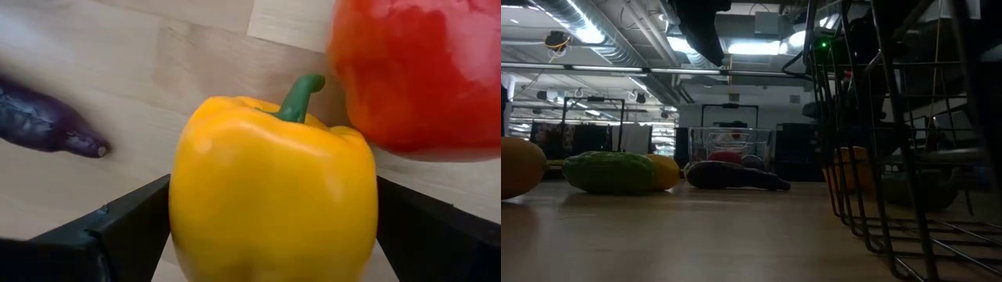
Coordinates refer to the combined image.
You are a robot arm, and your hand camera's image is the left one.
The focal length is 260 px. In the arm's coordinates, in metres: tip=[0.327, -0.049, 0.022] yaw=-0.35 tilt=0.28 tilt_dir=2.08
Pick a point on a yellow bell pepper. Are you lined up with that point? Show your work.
Yellow bell pepper: pixel (269, 195)
Going straight down, the gripper lands at: (274, 186)
Offset right in the picture ≈ 0.003 m
Offset up in the picture ≈ 0.011 m (as if seen from straight overhead; perspective puts the point's pixel below the landing spot)
Picture right, in the arm's axes = (cos(yaw), sin(yaw)) = (cos(-0.35), sin(-0.35)) = (0.939, -0.343)
Picture up, in the arm's axes = (-sin(yaw), cos(yaw)) = (0.343, 0.939)
Move = offset right × picture right + offset up × picture up = 0.003 × (0.939, -0.343) + 0.011 × (0.343, 0.939) = (0.007, 0.009) m
Goal = tip + move = (0.327, -0.049) + (0.007, 0.009) = (0.334, -0.040) m
Length of the move = √(0.007² + 0.009²) = 0.011 m
Lined up (within 0.02 m)? 0.011 < 0.02, so yes
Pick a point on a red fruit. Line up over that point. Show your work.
Red fruit: pixel (414, 71)
Going straight down, the gripper lands at: (274, 186)
Offset right in the picture ≈ 0.042 m
Offset up in the picture ≈ 0.045 m
Picture right, in the arm's axes = (cos(yaw), sin(yaw)) = (cos(-0.35), sin(-0.35)) = (0.939, -0.343)
Picture up, in the arm's axes = (-sin(yaw), cos(yaw)) = (0.343, 0.939)
Move = offset right × picture right + offset up × picture up = 0.042 × (0.939, -0.343) + 0.045 × (0.343, 0.939) = (0.055, 0.028) m
Goal = tip + move = (0.327, -0.049) + (0.055, 0.028) = (0.382, -0.021) m
Length of the move = √(0.055² + 0.028²) = 0.062 m
Already lined up (within 0.02 m)? 0.062 ≥ 0.02, so no
